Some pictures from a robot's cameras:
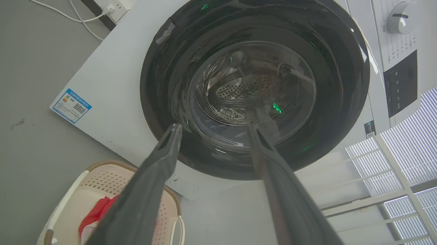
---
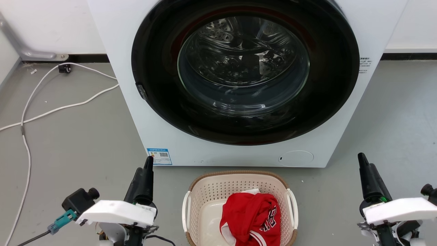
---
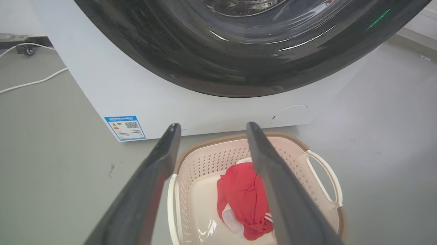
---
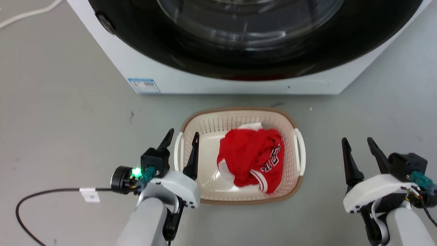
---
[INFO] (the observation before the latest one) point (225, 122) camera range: 48.4cm
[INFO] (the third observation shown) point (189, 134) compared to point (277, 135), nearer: point (277, 135)
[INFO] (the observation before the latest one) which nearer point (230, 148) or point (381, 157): point (230, 148)
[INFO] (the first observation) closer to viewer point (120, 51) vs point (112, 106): point (120, 51)
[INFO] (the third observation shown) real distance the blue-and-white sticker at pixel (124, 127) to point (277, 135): 38.0cm
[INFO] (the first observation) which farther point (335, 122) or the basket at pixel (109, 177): the basket at pixel (109, 177)
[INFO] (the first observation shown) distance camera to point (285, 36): 31.1cm
